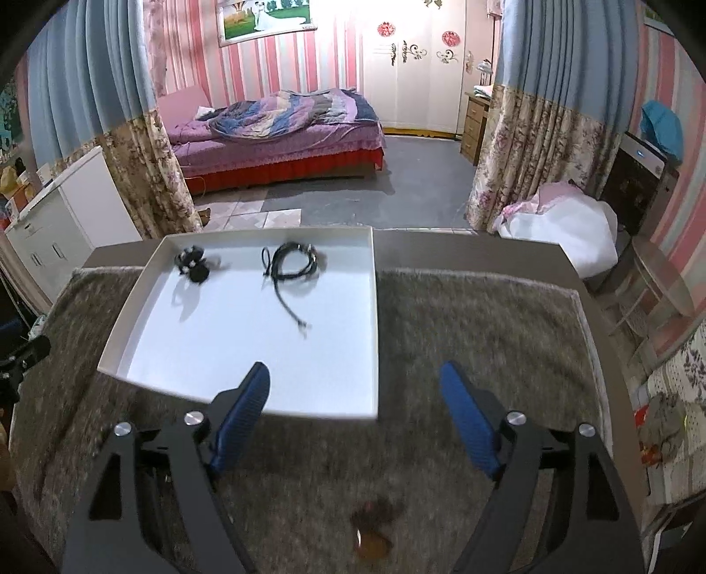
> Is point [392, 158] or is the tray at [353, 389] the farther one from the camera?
point [392, 158]
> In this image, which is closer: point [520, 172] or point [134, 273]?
point [134, 273]
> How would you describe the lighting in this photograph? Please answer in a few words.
Bright indoor lighting
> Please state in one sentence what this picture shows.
Two dark gripper arms with blue pads extend over a table covered with a grey-brown cloth, on which a shallow white tray holds a coiled black cord and a small black object, with a curtained bedroom area in the background.
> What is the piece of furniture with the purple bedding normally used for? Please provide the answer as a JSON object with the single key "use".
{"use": "sleeping or resting"}
